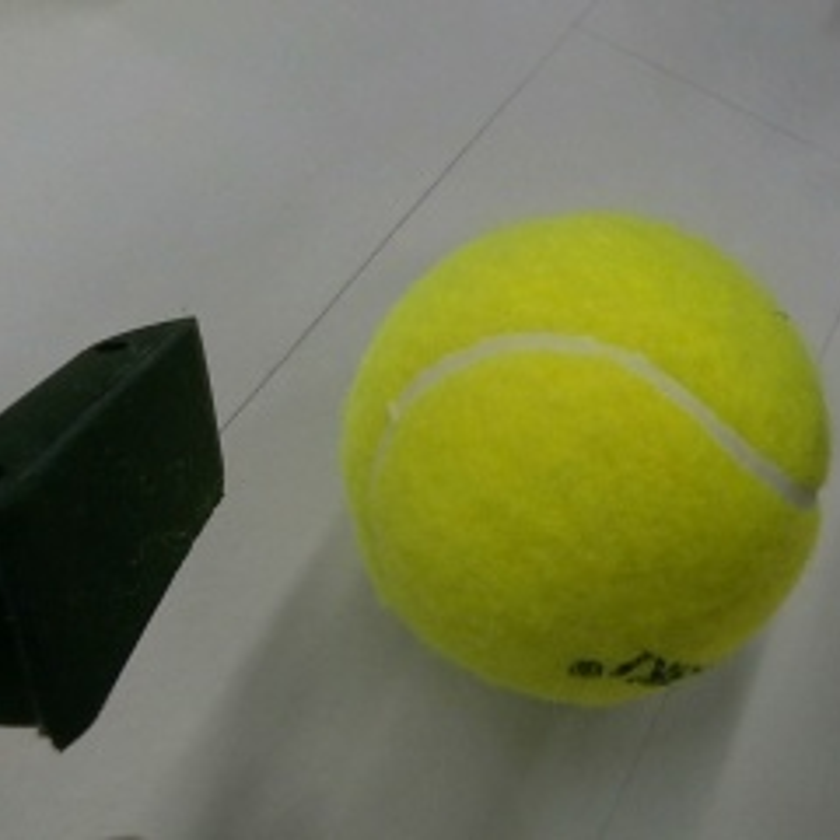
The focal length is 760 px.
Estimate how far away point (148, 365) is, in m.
0.08
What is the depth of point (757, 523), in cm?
8.3
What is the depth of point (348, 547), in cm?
13.3
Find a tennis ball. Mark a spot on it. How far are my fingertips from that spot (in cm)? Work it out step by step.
Where the fingertips would meet: pixel (544, 387), depth ≈ 10.8 cm
Tennis ball: pixel (586, 442), depth ≈ 7.9 cm
Forward = object depth − fingertip depth = 7.9 − 10.8 = -2.9 cm
Right of the fingertips ≈ 0.3 cm
Down from the fingertips ≈ 0.7 cm
Distance = √(forward² + right² + down²) = √((-2.9)² + 0.3² + 0.7²) = 3.0 cm
